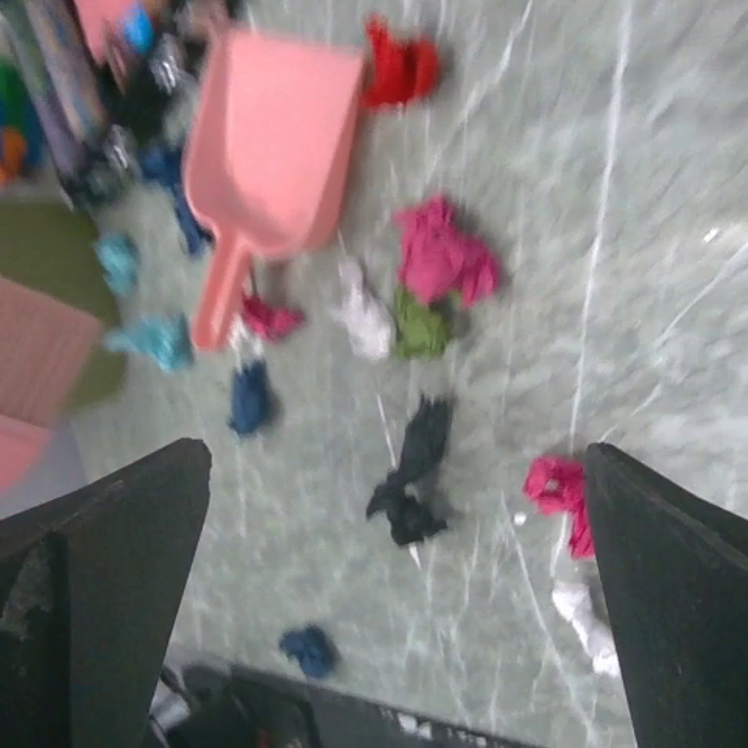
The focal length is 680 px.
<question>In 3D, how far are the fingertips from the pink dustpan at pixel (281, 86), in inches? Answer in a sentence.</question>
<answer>The pink dustpan at pixel (281, 86) lies roughly 13.6 inches from the fingertips.</answer>
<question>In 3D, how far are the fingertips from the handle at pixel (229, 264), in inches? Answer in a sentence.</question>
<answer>The handle at pixel (229, 264) lies roughly 12.9 inches from the fingertips.</answer>
